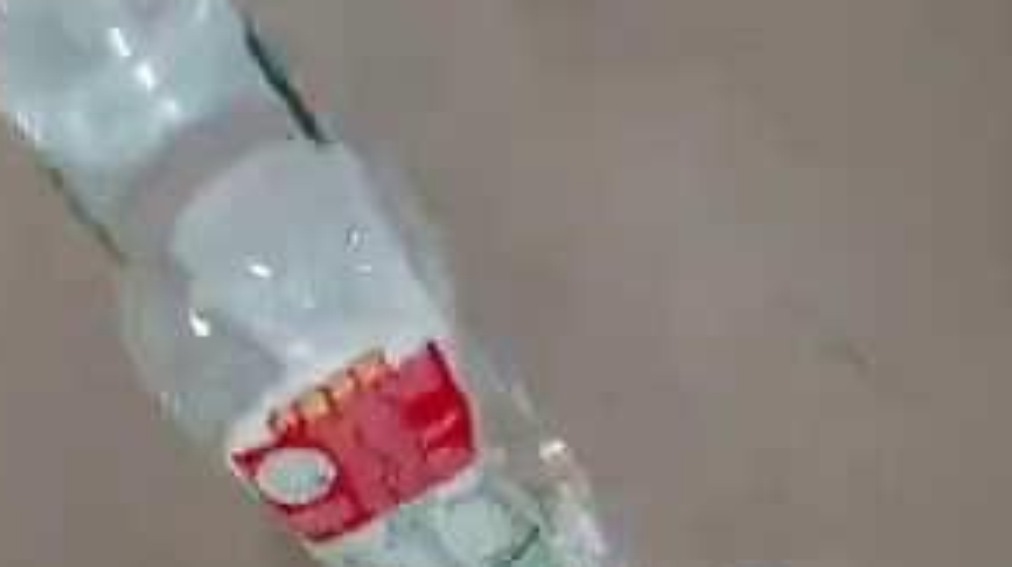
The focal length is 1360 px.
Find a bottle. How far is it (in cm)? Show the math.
Location: (302, 341)
Opposite edges: (151, 387), (414, 212)
Size in pixels = √((414 − 151)² + (387 − 212)²) = 316 px
Real size ≈ 5.3 cm
Depth = focal length × real size ÷ size in pixels = 1360 × 5.3 ÷ 316 = 22.8 cm
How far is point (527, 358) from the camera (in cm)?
37.2
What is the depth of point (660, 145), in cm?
41.1
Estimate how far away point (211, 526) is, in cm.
37.3
